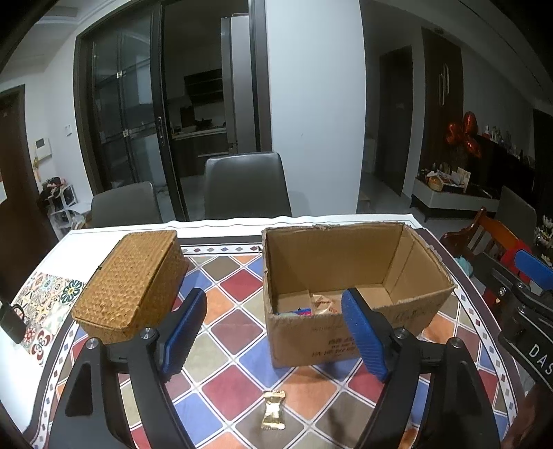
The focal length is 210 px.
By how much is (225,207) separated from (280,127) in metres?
0.602

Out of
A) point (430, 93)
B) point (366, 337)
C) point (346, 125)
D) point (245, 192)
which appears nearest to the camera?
point (366, 337)

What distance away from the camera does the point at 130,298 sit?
0.867 ft

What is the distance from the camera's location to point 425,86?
1.441 metres

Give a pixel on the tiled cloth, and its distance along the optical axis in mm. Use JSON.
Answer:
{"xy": [238, 349], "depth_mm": 297}

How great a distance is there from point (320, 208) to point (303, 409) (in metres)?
1.366

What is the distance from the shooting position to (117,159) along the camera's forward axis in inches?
51.58

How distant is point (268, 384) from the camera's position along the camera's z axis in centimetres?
24.7

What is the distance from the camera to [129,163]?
132.5 centimetres

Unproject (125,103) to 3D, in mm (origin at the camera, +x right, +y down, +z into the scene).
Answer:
(-1118, -984, 1072)

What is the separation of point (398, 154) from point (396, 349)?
3133 mm

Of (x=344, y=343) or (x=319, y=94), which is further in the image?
(x=319, y=94)

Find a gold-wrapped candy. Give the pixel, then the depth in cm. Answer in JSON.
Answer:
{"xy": [273, 410], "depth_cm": 20.7}

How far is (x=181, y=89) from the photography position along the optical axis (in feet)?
8.572

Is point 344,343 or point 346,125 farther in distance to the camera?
point 346,125

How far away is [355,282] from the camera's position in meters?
0.369

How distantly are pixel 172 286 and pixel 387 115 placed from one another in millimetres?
3457

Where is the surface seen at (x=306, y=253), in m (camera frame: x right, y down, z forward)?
(0.049, 0.028, 0.322)

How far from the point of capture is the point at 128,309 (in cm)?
24.7
